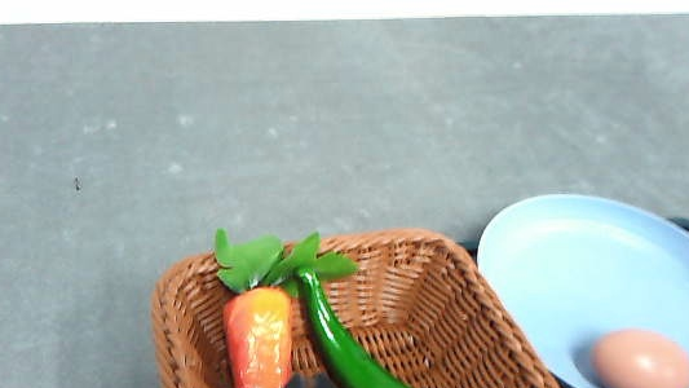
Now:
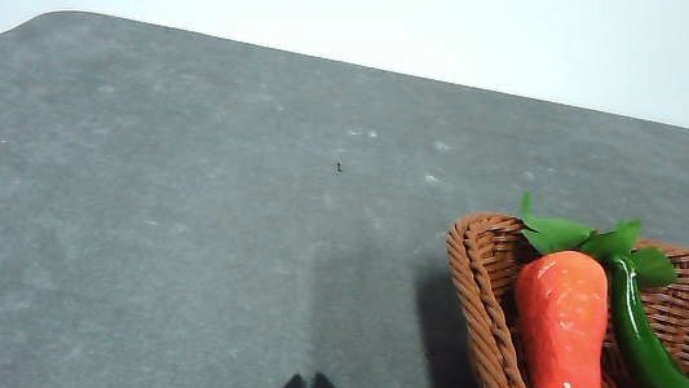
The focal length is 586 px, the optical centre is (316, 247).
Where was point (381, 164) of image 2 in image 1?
[122, 166]
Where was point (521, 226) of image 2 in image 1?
[218, 266]
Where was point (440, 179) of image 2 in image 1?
[183, 166]
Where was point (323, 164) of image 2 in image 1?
[60, 186]
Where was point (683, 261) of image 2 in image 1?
[365, 248]
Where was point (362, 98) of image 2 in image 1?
[98, 74]
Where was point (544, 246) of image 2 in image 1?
[240, 281]
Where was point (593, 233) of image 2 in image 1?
[282, 253]
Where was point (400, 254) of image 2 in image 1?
[144, 280]
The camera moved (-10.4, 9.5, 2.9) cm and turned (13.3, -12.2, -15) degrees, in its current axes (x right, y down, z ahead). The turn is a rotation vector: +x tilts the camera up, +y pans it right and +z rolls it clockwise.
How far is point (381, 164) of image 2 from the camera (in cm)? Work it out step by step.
Same point in image 1: (122, 166)
Lens distortion: small
Corrected for the turn = (122, 166) rotated by (-13.3, 12.2, 15) degrees = (262, 273)
Parallax in x = 262 − 381 = -119 px
Pixels from centre = 262 − 316 = -54 px
Depth = (focal length × move right − pixels from centre × move ahead) ÷ parallax = (586 × (-10.4) − (-54) × 2.9) ÷ (-119) = (-6094.4 − (-156.6)) ÷ (-119) = -5937.8 ÷ (-119) = 49.9 cm
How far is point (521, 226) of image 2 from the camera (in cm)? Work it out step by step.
Same point in image 1: (218, 266)
Lens distortion: small
Corrected for the turn = (218, 266) rotated by (-13.3, 12.2, 15) degrees = (322, 393)
Parallax in x = 322 − 521 = -199 px
Pixels from centre = 322 − 316 = 6 px
Depth = (focal length × move right − pixels from centre × move ahead) ÷ parallax = (586 × (-10.4) − 6 × 2.9) ÷ (-199) = (-6094.4 − 17.4) ÷ (-199) = -6111.8 ÷ (-199) = 30.7 cm
